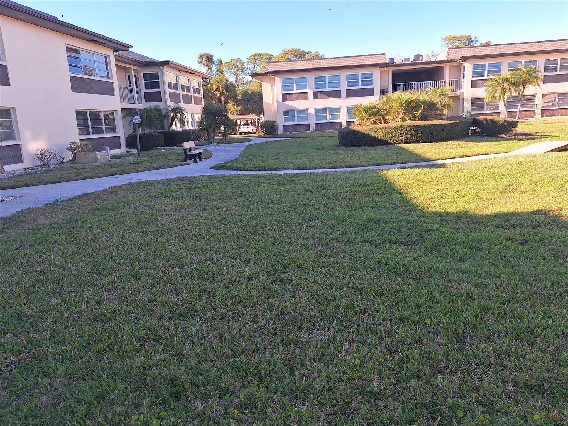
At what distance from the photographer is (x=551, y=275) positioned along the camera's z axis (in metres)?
3.56

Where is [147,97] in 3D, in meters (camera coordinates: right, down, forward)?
(-9.25, -7.85, 26.61)

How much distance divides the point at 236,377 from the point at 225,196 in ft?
18.5

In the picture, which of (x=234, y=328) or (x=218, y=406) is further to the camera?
(x=234, y=328)

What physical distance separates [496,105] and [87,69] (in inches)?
1282

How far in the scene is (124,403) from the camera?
7.54 ft

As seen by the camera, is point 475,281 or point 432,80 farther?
point 432,80

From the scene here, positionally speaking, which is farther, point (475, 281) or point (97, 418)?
point (475, 281)

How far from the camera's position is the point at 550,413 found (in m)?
2.05

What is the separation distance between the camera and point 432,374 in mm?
2404

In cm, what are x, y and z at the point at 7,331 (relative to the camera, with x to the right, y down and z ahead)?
(-216, 92, 306)

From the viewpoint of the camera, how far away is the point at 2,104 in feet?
44.0

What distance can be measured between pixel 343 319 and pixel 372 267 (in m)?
1.07

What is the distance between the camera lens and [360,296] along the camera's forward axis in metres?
3.40

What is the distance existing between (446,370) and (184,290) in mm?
2286

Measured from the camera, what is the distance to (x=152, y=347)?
2.80m

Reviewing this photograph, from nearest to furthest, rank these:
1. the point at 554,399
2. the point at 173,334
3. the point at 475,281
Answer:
1. the point at 554,399
2. the point at 173,334
3. the point at 475,281

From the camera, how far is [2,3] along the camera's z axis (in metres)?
12.7

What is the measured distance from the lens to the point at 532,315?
2938 millimetres

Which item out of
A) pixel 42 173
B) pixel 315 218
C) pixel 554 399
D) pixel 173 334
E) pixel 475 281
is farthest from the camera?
pixel 42 173

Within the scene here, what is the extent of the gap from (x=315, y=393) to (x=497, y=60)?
1520 inches

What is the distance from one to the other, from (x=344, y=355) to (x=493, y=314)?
4.16 ft

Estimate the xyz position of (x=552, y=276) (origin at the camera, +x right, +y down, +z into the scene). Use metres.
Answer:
(2.43, 0.57, 3.53)
